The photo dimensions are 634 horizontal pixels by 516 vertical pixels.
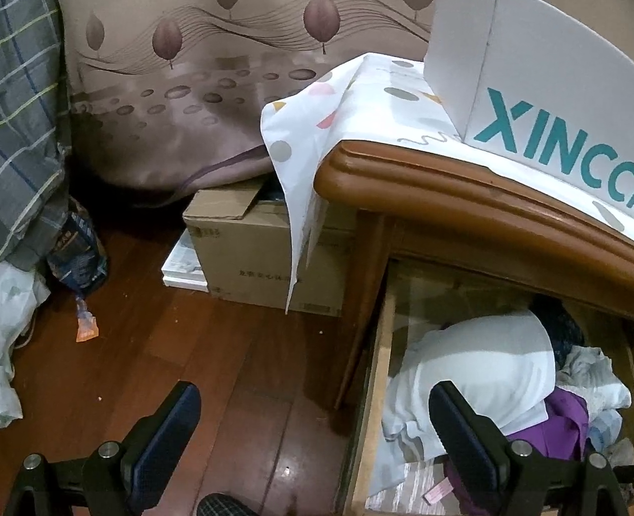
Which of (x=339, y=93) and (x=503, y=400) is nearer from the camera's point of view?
(x=503, y=400)

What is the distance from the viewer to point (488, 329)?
0.780 ft

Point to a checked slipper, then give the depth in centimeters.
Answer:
(227, 515), 31.9 centimeters

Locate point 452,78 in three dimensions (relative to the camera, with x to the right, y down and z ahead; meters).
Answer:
(0.105, -0.145, 0.197)

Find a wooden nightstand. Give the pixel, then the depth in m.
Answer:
[467,194], 0.145 m

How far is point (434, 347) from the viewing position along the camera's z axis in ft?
0.824

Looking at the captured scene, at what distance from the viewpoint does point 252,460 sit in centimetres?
43.5

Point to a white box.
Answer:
(567, 109)

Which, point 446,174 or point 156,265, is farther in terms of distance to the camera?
point 156,265

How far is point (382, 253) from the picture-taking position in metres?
0.224

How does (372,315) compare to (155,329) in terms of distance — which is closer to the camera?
(372,315)

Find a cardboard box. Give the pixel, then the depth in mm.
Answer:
(247, 260), 555 mm

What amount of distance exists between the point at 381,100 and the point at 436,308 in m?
0.248

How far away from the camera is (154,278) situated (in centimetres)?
71.3

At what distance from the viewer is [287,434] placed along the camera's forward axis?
1.548 feet

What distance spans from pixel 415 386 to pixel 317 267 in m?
0.342

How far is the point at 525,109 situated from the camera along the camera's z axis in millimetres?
142

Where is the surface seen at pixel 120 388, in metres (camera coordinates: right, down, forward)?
(-0.411, 0.255, 0.504)

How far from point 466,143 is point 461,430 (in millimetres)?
167

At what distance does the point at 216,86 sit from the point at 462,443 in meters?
0.600

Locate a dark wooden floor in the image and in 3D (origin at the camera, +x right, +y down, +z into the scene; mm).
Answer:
(127,360), at (-414, 208, 551)

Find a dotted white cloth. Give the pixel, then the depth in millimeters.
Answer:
(347,109), 204 millimeters

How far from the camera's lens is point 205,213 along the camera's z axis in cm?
50.6
